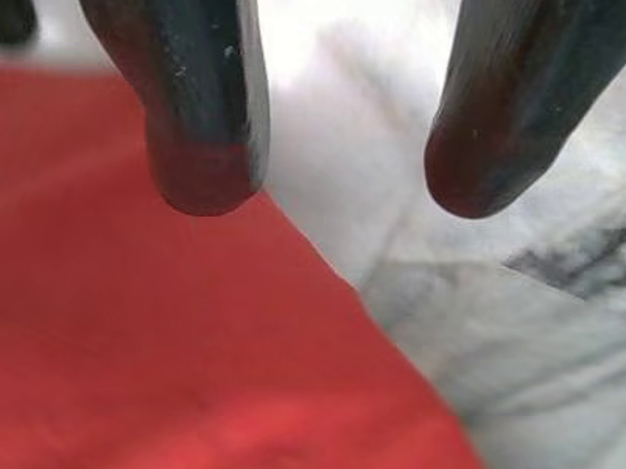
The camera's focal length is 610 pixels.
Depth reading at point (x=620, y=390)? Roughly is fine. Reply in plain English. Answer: Roughly 34 in.
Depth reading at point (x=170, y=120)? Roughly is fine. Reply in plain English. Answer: Roughly 3 in.
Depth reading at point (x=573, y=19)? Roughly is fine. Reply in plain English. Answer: Roughly 2 in.
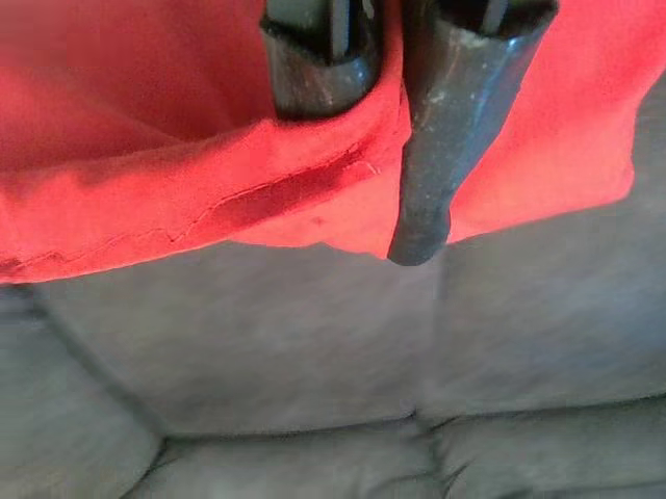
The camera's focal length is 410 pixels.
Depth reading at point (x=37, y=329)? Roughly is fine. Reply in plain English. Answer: Roughly 19 in.
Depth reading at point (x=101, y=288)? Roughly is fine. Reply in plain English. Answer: Roughly 18 in.
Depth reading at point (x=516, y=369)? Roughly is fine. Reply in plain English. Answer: Roughly 24 in.
